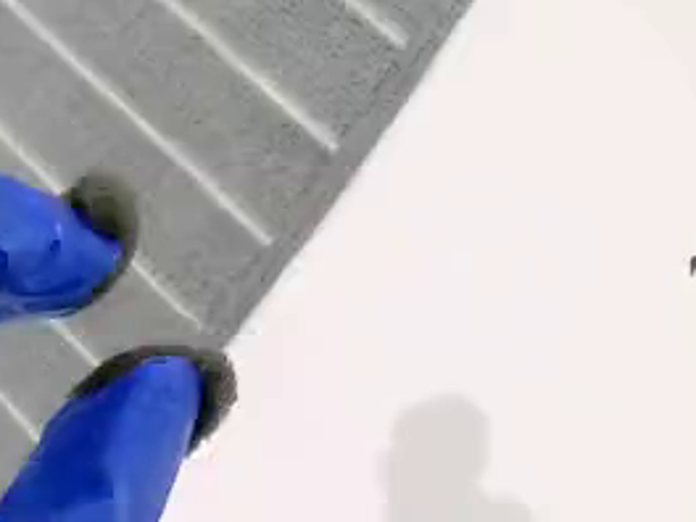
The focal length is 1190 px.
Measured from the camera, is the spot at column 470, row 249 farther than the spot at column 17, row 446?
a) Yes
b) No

b) No

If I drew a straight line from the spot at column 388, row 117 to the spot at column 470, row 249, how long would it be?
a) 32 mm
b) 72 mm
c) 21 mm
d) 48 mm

a) 32 mm

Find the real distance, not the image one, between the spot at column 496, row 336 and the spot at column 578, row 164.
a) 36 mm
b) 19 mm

a) 36 mm

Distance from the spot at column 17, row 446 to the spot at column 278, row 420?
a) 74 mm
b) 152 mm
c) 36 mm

a) 74 mm

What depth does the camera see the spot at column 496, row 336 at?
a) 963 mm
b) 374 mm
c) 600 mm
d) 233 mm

d) 233 mm

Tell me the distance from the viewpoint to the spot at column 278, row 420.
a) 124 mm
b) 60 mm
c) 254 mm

c) 254 mm

